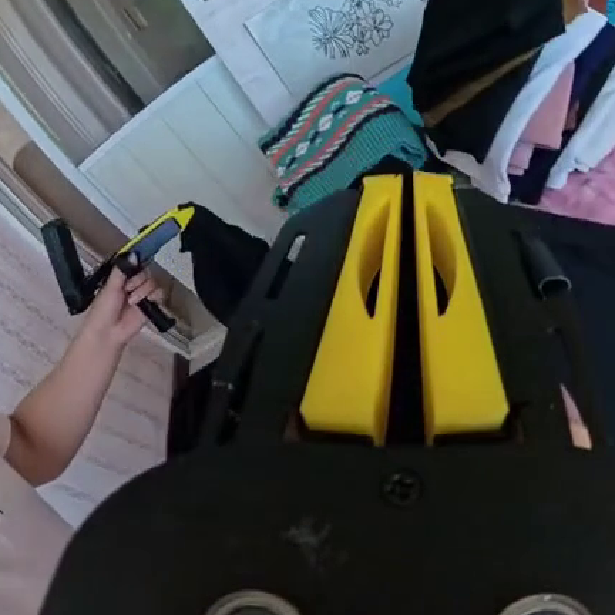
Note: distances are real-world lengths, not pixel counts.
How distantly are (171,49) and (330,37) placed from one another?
1.836ft

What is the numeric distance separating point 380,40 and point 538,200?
738mm

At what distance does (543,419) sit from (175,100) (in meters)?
1.39

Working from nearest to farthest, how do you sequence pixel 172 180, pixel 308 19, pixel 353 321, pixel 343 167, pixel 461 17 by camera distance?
pixel 353 321 < pixel 461 17 < pixel 343 167 < pixel 308 19 < pixel 172 180

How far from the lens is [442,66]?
18.96 inches

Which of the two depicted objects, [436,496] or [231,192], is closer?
[436,496]

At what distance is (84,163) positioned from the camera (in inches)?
50.74

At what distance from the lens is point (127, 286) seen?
0.52 metres

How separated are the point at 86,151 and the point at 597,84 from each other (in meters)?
1.55

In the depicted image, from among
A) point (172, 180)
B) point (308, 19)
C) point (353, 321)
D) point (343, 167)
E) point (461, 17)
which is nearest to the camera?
point (353, 321)

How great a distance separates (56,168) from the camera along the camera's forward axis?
1.30 m

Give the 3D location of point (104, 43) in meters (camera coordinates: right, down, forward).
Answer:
(-0.737, -0.797, 1.070)

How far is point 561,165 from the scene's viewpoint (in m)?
0.51

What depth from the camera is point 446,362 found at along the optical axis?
7.0 centimetres

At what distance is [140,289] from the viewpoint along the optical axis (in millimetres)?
531

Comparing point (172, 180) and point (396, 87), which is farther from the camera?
point (172, 180)

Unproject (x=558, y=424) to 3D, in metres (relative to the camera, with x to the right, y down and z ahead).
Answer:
(0.039, 0.022, 0.058)

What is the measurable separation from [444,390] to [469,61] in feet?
1.77

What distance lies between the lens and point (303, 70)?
3.281 ft

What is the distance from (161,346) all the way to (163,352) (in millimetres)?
27

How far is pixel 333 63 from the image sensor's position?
0.99m

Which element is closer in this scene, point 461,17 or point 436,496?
point 436,496

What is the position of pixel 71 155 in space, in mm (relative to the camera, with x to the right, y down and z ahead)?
(-873, -465, 1265)
